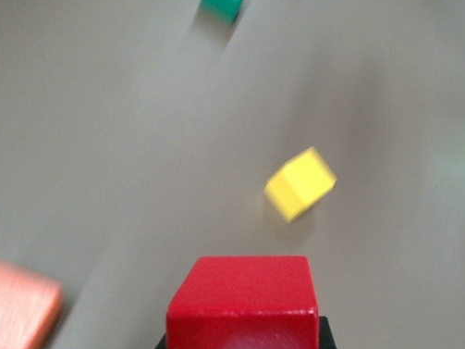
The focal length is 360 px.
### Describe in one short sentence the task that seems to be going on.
The gripper seems to be picking up or moving colored pieces on a gray surface.

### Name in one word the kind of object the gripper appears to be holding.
Block

### In terms of depth, which comes first from the camera: the yellow cube at (299, 183) or the orange cube at (12, 312)? Format: JSON
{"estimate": "orange cube"}

### The yellow cube at (299, 183) — how wide is it in reality in inches? Format: JSON
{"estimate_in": 2.2}

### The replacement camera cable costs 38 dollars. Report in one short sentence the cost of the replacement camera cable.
The replacement camera cable costs 38 dollars.

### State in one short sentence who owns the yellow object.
The photo can't show who owns the yellow object.

